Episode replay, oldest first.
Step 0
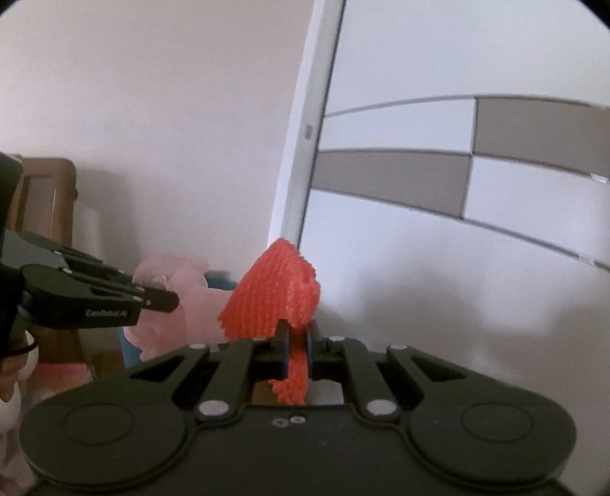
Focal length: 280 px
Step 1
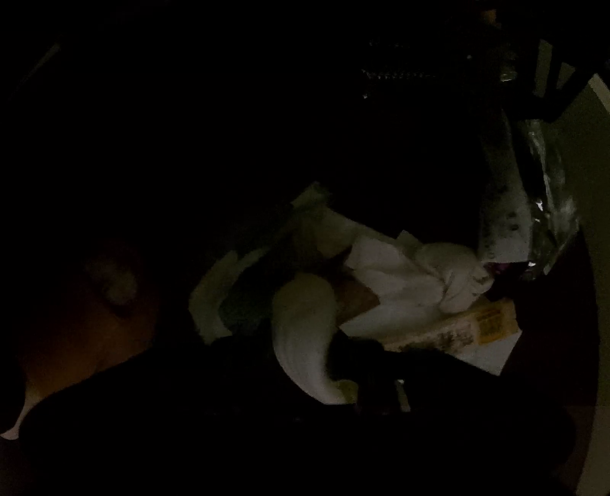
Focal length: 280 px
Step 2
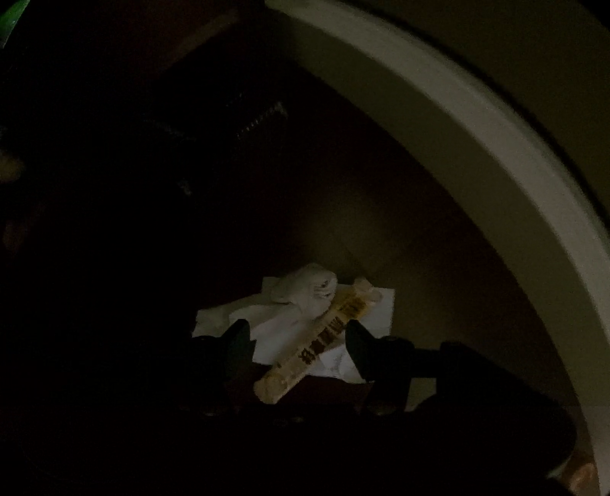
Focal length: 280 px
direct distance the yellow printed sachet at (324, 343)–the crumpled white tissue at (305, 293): 4 centimeters
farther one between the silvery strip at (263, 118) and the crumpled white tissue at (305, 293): the silvery strip
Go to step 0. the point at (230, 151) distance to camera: 66 centimeters
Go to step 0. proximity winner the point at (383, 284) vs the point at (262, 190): the point at (383, 284)
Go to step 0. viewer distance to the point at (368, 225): 52 centimeters
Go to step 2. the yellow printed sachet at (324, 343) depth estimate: 22 centimeters
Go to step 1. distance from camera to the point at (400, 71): 21 centimeters
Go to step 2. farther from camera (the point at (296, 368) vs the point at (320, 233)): the point at (320, 233)
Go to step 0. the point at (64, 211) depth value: 45 centimeters
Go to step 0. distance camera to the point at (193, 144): 61 centimeters
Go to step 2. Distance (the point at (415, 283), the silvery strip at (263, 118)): 24 centimeters
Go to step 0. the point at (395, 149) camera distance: 47 centimeters
